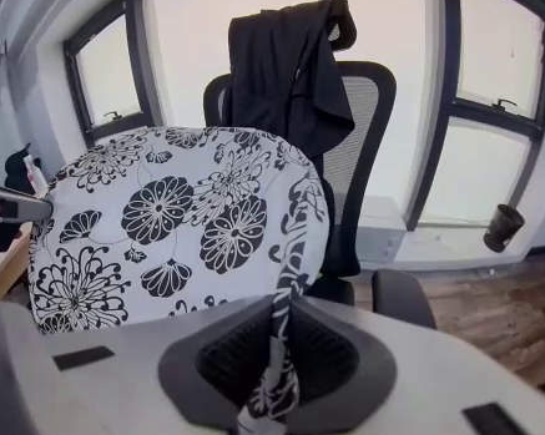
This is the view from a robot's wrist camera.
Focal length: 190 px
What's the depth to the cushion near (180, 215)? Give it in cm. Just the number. 19.6
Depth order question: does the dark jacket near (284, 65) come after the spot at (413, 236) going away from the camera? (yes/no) no
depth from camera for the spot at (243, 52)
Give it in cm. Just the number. 39.7
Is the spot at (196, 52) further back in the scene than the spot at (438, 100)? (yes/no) yes
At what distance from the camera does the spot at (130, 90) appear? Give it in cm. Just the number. 97.6
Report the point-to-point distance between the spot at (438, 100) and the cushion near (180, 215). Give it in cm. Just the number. 115.3
